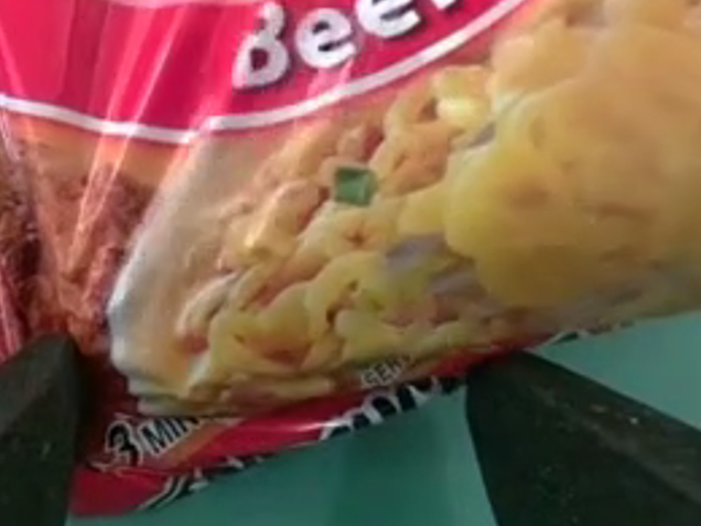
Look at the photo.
[INFO] the spot at pixel (424,346) range from camera (cm): 9.0
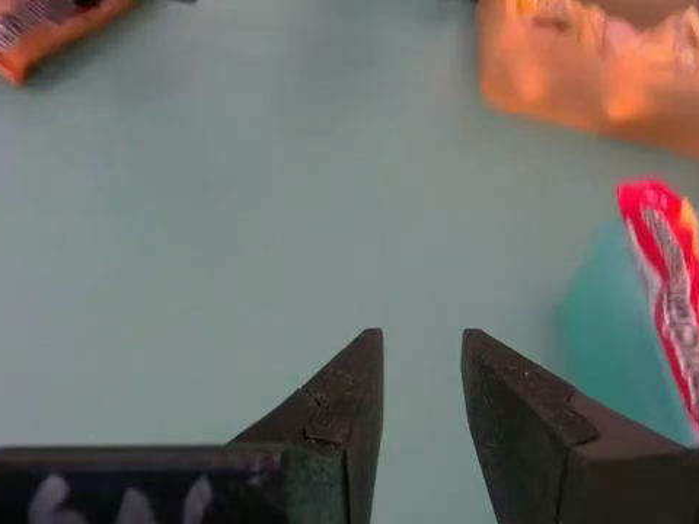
[INFO] the spot at pixel (204,299) range from camera (cm): 22.0
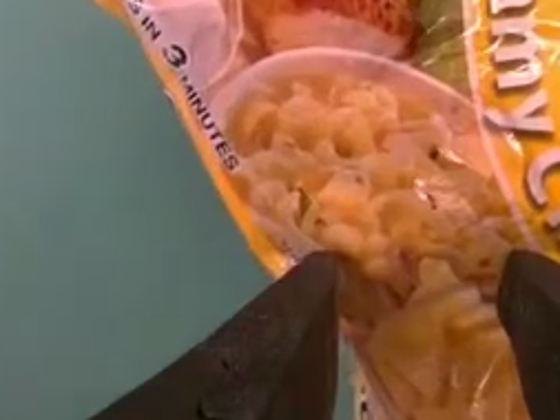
[INFO] the spot at pixel (233,328) range from camera (cm): 8.1
